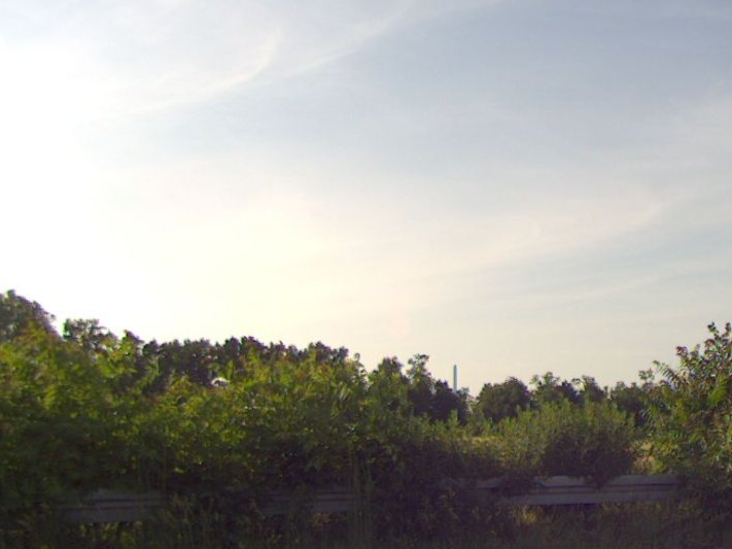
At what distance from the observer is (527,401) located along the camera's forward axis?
37.9 ft

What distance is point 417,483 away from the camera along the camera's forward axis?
1032 cm

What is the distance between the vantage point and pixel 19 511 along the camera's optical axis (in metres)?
9.06

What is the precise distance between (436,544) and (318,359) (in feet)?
7.43

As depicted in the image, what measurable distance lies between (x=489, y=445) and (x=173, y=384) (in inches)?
129

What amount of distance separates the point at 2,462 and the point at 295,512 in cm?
244

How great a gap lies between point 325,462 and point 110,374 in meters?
2.11

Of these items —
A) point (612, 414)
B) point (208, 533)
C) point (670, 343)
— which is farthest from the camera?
point (670, 343)

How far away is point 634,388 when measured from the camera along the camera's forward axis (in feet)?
40.3

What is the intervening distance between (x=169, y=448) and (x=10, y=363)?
148 centimetres

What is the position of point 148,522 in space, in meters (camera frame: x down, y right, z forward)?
(2.12, -1.89, 9.28)

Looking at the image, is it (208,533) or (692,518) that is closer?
(208,533)

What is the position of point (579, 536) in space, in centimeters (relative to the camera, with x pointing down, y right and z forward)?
(259, 218, 1013)

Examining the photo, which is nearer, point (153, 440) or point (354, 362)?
point (153, 440)

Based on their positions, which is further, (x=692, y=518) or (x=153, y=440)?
(x=692, y=518)

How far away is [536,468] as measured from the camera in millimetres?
10879

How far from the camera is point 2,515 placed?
905 centimetres

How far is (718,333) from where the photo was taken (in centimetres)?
1222

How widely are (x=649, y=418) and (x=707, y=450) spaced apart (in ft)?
3.32

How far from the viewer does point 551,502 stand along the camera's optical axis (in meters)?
11.0

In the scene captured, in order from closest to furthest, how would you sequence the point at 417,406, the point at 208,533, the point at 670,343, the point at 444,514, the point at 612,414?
1. the point at 208,533
2. the point at 444,514
3. the point at 417,406
4. the point at 612,414
5. the point at 670,343

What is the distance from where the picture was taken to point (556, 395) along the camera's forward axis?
38.0ft

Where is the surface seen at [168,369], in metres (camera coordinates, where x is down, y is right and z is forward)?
(0.83, -1.73, 9.54)
